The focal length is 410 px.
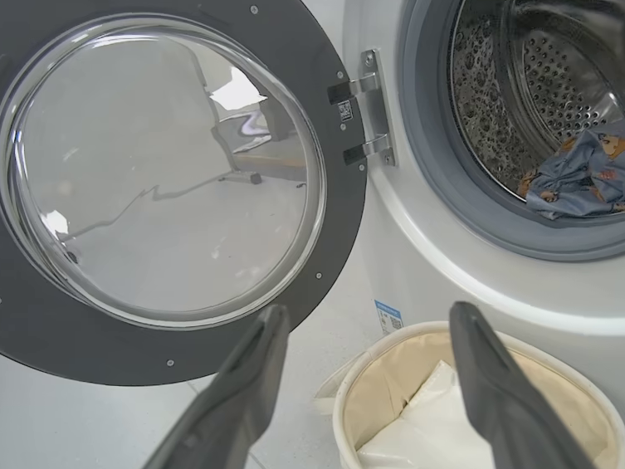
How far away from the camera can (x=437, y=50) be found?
17.60 inches

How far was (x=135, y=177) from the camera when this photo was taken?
418mm

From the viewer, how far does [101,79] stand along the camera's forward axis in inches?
15.14

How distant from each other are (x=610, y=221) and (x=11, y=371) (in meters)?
1.410

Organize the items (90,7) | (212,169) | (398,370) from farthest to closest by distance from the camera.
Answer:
(398,370) > (212,169) > (90,7)

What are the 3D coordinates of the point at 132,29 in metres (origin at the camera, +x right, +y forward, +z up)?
(-0.156, 0.384, 0.178)

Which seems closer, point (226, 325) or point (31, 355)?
point (31, 355)

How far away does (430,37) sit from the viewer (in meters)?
0.436

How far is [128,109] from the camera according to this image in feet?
1.310

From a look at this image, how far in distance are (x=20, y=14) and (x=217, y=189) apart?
0.682ft

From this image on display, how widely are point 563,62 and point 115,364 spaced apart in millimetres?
757

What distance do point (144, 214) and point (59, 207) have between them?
0.229ft

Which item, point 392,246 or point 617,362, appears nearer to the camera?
point 617,362

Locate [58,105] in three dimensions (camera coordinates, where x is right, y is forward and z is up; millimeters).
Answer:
(-213, 375, 108)

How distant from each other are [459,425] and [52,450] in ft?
2.621

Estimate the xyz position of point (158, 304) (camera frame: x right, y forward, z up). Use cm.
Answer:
(-16.3, 45.6, -7.5)

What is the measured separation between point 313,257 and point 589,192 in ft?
1.127

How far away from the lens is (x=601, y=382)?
1.310 ft

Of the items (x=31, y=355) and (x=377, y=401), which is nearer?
(x=31, y=355)

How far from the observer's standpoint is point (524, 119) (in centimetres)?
69.6

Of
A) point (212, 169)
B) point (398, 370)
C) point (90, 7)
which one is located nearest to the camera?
point (90, 7)

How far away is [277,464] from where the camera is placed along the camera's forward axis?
2.099 ft

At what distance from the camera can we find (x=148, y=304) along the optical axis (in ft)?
1.478
